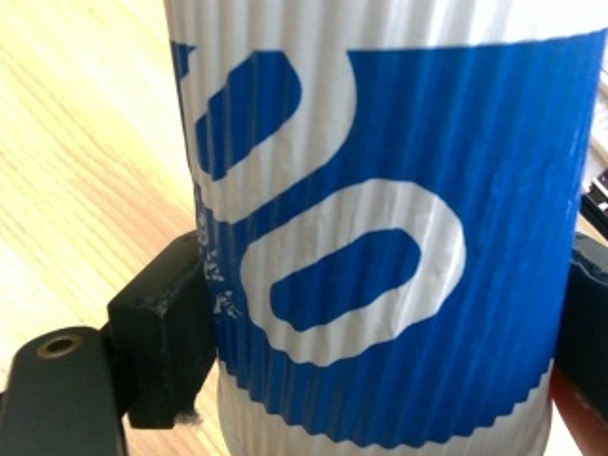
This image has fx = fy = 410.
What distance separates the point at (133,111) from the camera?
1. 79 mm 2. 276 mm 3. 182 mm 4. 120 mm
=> 2
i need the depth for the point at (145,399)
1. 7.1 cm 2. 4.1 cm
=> 1
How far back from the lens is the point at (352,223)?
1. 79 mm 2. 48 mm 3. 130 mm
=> 2
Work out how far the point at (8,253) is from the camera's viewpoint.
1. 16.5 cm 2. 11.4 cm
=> 1
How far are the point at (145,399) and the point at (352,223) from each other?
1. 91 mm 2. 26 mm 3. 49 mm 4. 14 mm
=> 3
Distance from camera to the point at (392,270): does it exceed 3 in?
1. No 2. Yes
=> 1
